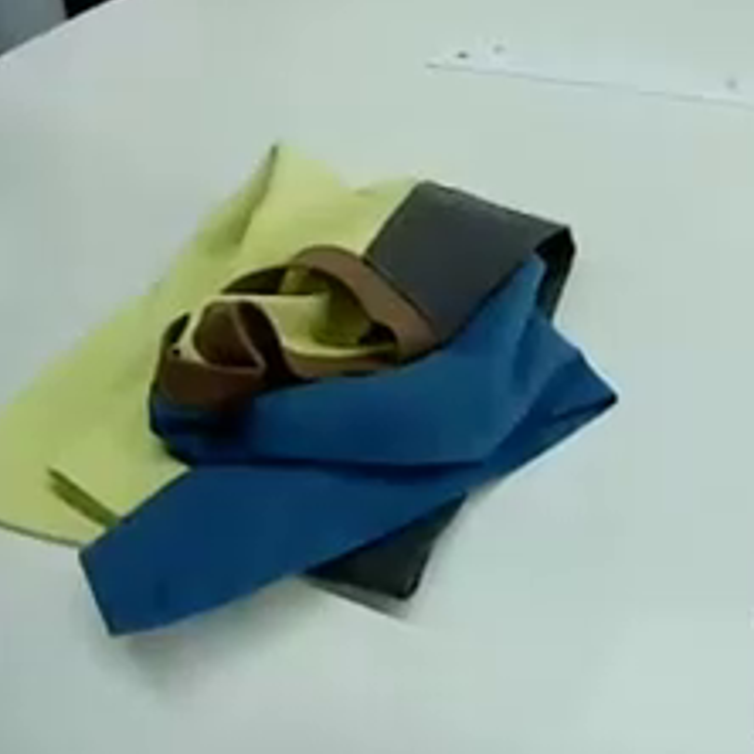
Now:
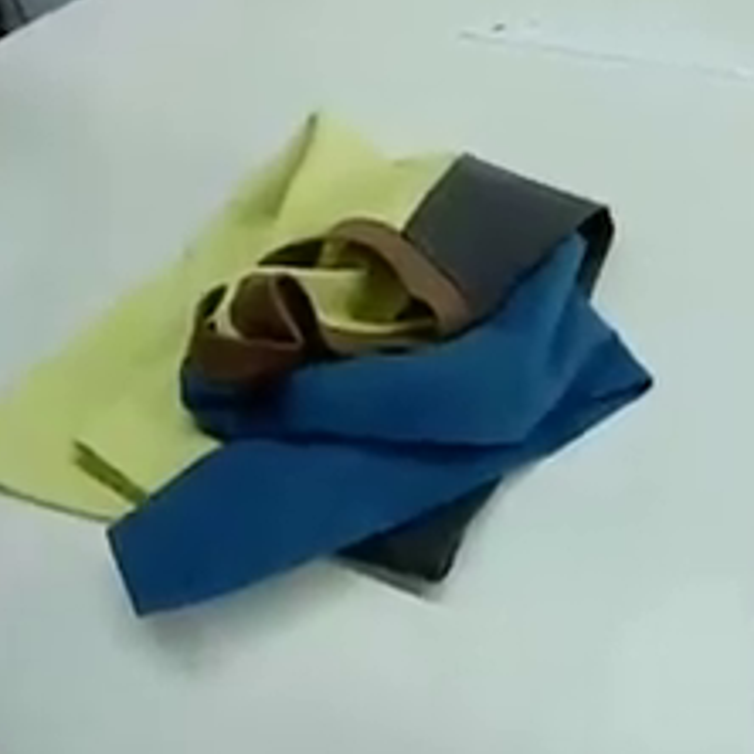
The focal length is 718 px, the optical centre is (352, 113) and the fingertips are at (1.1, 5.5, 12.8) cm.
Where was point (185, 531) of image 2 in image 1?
[155, 553]
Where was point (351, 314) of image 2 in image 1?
[314, 339]
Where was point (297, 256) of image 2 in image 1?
[260, 283]
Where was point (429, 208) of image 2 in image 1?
[389, 234]
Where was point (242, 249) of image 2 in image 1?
[207, 279]
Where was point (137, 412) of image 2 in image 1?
[108, 439]
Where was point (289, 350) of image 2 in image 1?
[253, 375]
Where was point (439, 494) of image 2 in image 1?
[405, 512]
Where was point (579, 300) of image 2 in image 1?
[540, 320]
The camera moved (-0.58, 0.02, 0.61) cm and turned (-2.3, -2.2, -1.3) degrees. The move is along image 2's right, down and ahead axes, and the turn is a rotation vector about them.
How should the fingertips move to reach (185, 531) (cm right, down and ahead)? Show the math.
Match in image 1: (155, 553)
Lens distortion: too large to triangulate
Depth by eye ≈ 19.4 cm
Right of the camera ≈ -5.3 cm
Down from the camera ≈ 13.2 cm
Offset = (right, down, depth) - fingertips = (-5.3, 13.2, 19.4) - (1.1, 5.5, 12.8) = (-6.4, 7.7, 6.6) cm
Would the fingertips close on that exact spot? no
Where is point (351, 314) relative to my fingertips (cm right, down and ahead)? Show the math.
Match in image 1: (314, 339)
Lens distortion: too large to triangulate
Depth by eye ≈ 28.9 cm
Right of the camera ≈ -0.1 cm
Down from the camera ≈ 8.3 cm
Offset = (right, down, depth) - fingertips = (-0.1, 8.3, 28.9) - (1.1, 5.5, 12.8) = (-1.2, 2.8, 16.1) cm
Would the fingertips close on that exact spot? no
